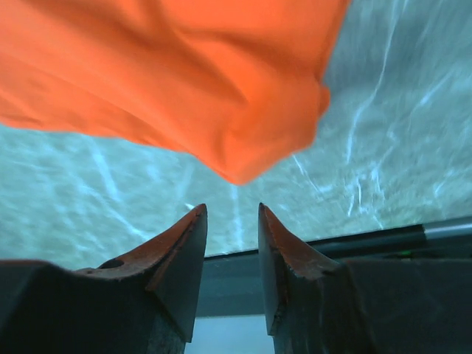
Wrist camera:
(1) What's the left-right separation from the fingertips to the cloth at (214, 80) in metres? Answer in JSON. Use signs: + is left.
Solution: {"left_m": 0.014}
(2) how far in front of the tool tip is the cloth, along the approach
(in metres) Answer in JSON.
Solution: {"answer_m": 0.093}
